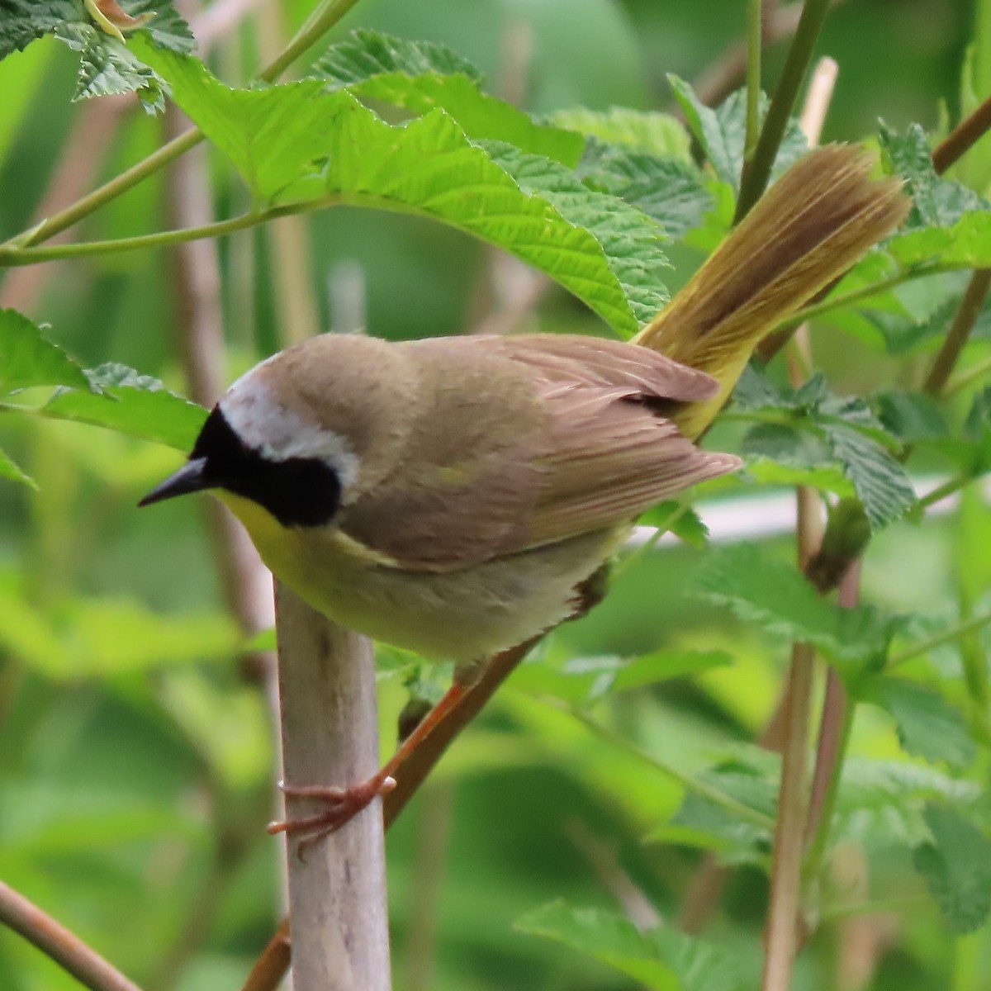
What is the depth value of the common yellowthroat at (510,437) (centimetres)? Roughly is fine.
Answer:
The common yellowthroat at (510,437) sits about 35 cm away.
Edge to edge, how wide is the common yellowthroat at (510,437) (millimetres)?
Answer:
I'd estimate 41 mm.
